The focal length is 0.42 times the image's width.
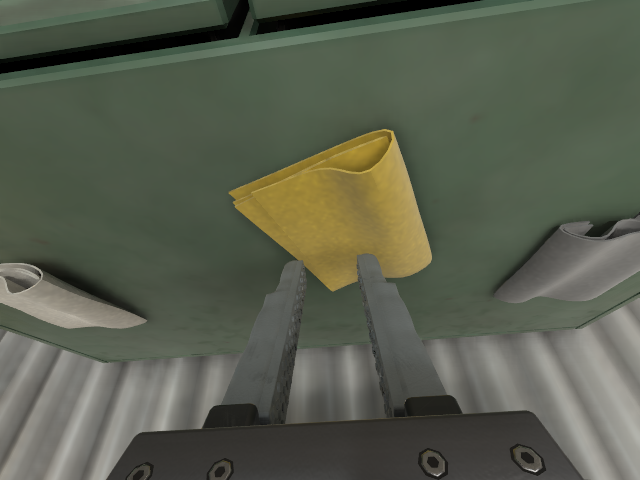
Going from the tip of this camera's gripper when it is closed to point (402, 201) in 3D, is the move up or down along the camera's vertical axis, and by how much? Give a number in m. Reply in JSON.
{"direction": "up", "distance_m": 0.039}

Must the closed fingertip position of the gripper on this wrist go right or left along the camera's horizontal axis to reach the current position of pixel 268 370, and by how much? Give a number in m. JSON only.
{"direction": "left", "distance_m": 0.022}

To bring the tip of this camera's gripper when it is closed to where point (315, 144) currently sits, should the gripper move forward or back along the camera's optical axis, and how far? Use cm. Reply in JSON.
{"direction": "back", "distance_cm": 2.7}

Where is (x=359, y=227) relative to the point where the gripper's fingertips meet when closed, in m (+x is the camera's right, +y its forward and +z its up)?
(0.018, 0.009, 0.026)

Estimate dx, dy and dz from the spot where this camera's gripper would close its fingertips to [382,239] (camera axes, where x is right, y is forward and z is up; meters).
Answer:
(0.033, 0.010, 0.018)

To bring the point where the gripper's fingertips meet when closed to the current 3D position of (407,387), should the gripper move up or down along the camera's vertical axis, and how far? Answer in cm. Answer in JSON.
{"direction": "down", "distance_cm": 2.1}

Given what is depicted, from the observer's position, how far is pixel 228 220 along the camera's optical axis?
18.3 centimetres

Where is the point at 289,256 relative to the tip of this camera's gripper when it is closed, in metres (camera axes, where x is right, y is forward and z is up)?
(-0.031, 0.052, 0.005)

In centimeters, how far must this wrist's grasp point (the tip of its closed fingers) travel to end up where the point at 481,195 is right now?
10.4

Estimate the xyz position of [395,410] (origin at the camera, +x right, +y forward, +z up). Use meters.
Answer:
(0.019, 0.069, -0.042)

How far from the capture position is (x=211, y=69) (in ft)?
0.364

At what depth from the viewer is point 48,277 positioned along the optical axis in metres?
0.206

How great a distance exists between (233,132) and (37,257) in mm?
195

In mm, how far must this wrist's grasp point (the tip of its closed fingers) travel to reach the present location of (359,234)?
33

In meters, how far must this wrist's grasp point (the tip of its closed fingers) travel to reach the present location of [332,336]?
0.237

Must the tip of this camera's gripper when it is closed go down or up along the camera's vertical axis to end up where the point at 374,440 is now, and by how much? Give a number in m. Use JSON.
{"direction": "down", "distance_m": 0.019}

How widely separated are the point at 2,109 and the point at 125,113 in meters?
0.051

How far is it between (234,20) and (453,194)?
0.518 feet

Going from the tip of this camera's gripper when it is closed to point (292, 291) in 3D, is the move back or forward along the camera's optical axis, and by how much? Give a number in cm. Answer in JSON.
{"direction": "back", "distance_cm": 3.7}

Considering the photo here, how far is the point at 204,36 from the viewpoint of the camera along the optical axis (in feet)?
0.737
